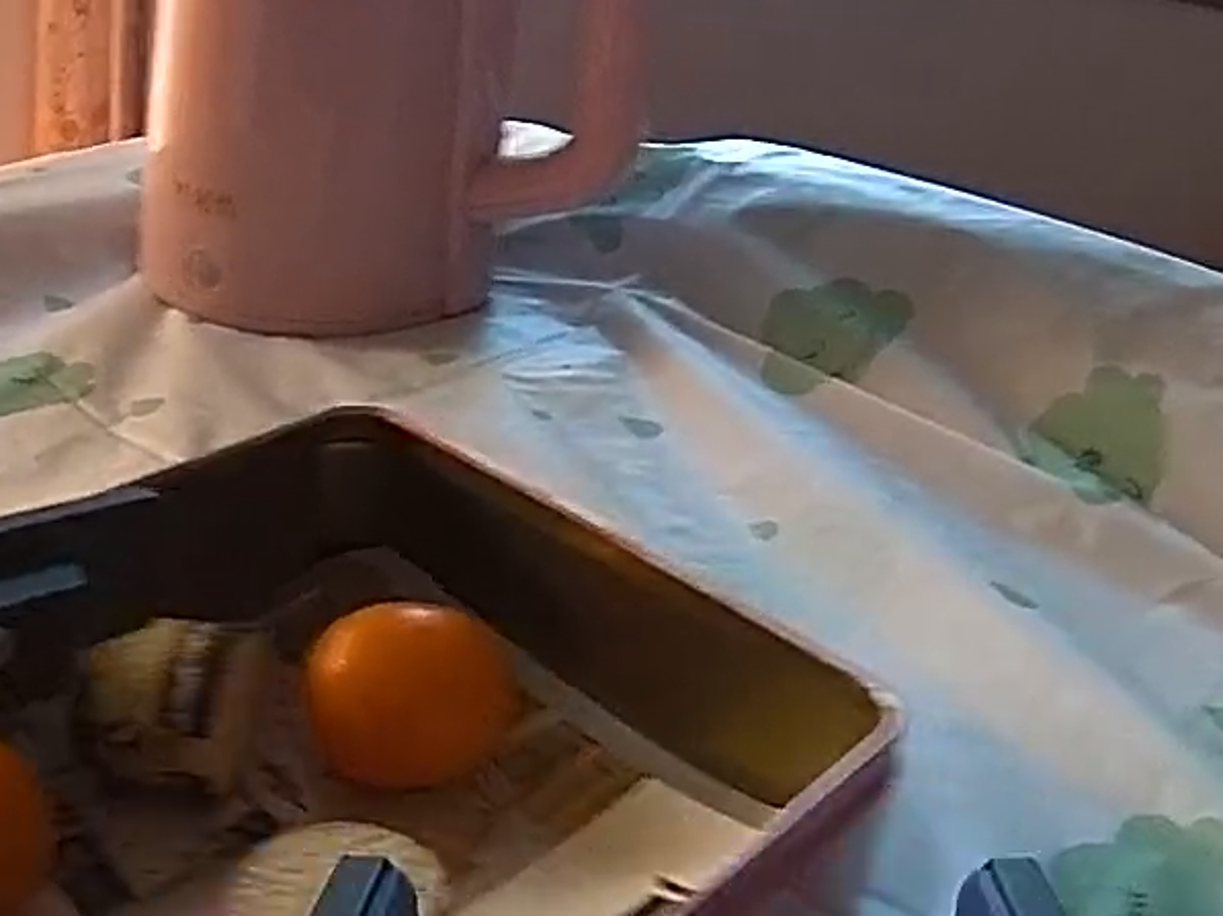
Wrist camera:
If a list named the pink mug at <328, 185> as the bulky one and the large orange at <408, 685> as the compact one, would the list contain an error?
no

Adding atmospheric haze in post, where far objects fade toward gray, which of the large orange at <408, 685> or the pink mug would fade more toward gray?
the pink mug

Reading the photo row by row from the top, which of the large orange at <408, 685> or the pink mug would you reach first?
the pink mug

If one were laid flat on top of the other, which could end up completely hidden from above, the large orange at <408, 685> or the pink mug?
the large orange

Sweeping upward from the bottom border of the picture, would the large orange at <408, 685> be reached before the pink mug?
yes

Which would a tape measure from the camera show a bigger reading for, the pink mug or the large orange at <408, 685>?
the pink mug

